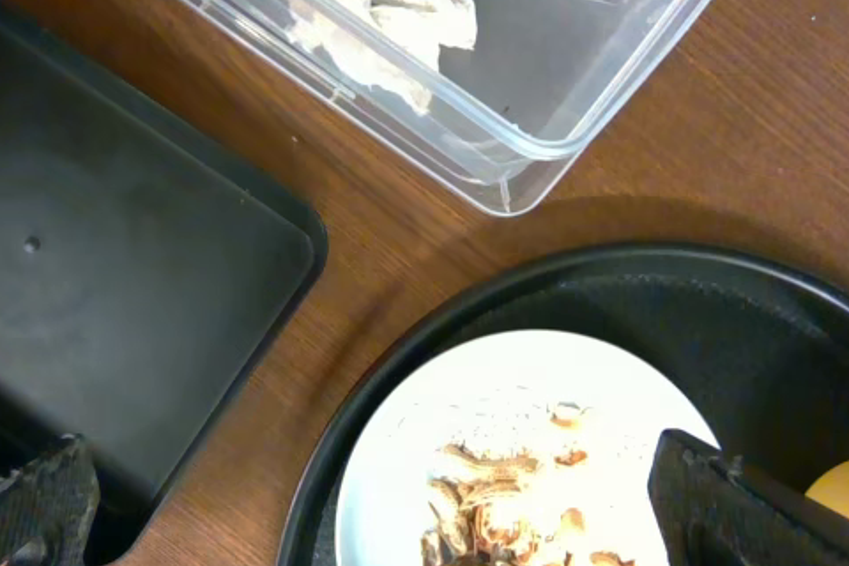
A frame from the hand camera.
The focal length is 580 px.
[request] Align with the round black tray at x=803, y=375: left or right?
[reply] right
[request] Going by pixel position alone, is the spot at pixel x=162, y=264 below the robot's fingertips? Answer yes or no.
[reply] No.
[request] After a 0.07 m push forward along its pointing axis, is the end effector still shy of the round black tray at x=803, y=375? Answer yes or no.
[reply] Yes.
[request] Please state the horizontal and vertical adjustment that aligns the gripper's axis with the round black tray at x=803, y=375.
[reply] Right 0.216 m, down 0.107 m.
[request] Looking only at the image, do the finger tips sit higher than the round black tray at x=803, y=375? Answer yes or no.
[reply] No.
